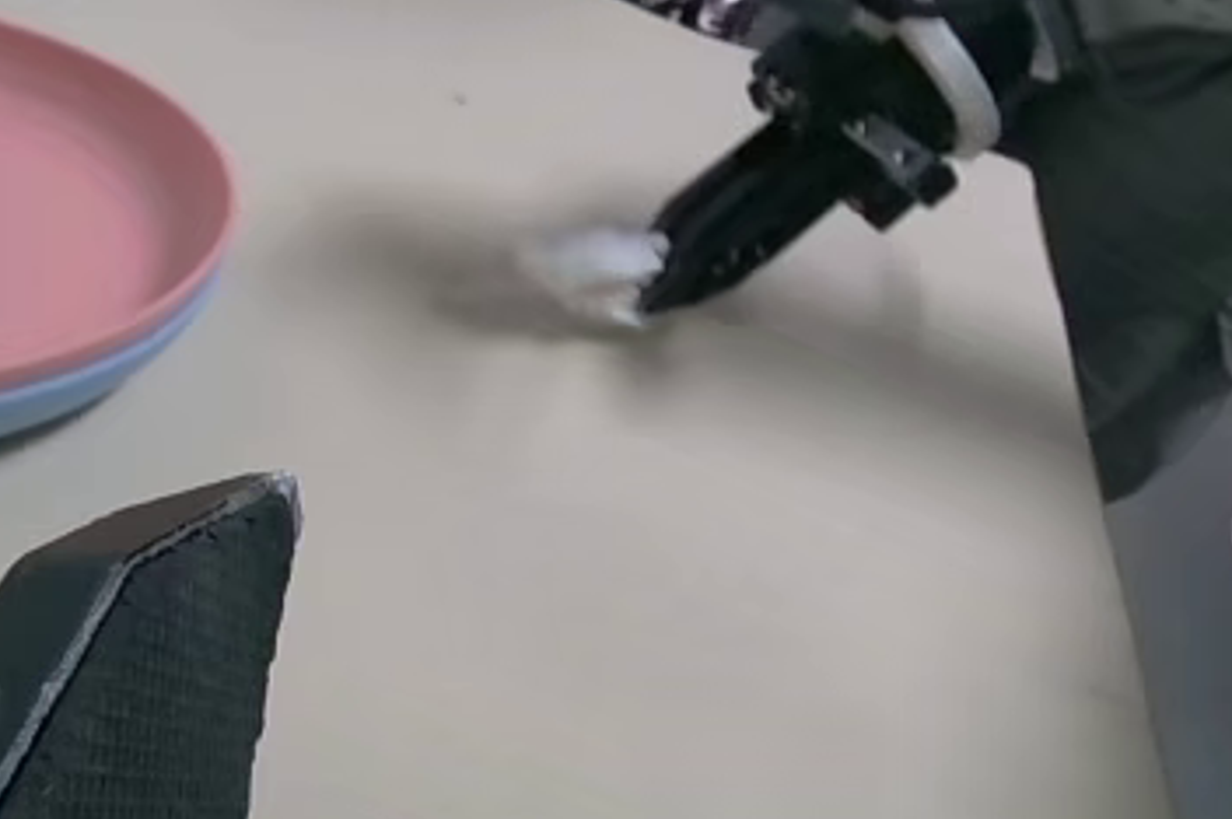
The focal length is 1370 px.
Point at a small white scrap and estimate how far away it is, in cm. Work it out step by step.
Position in the image: (596, 267)
Edge pixels: (530, 278), (652, 278)
Size in the image = 652 - 530 = 122 px
Physical size ≈ 3.7 cm
Depth = focal length × physical size / size in the image = 1370 × 3.7 / 122 = 41.5 cm
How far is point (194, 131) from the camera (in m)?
0.37
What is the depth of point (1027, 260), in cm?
61.6
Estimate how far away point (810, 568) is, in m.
0.35
